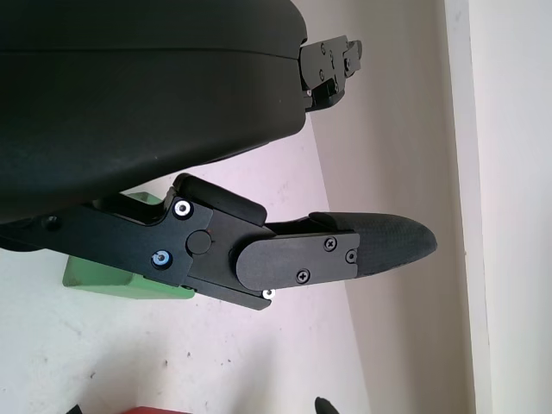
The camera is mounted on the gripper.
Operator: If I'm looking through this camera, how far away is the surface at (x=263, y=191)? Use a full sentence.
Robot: In this image, the depth of the surface at (x=263, y=191) is roughly 39.7 centimetres.
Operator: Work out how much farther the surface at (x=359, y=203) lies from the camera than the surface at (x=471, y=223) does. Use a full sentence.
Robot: Measured from the camera, the surface at (x=359, y=203) sits behind the surface at (x=471, y=223) by 12.3 centimetres.
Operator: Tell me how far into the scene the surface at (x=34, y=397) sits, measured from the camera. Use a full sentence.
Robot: The distance between the lens and the surface at (x=34, y=397) is 14.4 centimetres.
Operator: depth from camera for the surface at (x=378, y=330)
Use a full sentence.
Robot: In this image, the depth of the surface at (x=378, y=330) is roughly 65.8 centimetres.
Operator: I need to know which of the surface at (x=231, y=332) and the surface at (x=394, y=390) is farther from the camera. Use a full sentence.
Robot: When the surface at (x=231, y=332) and the surface at (x=394, y=390) are compared by camera distance, the farther is the surface at (x=394, y=390).
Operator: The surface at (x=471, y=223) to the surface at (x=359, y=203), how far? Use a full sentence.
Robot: The vector from the surface at (x=471, y=223) to the surface at (x=359, y=203) has a length of 19.2 centimetres.
